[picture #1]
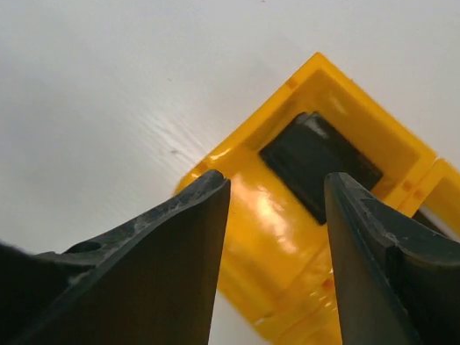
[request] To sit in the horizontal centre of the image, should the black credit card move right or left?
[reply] Left
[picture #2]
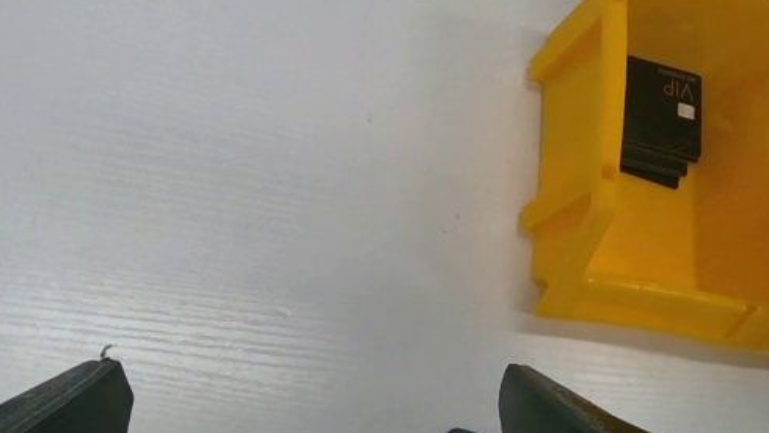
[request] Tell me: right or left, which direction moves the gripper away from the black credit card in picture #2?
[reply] Left
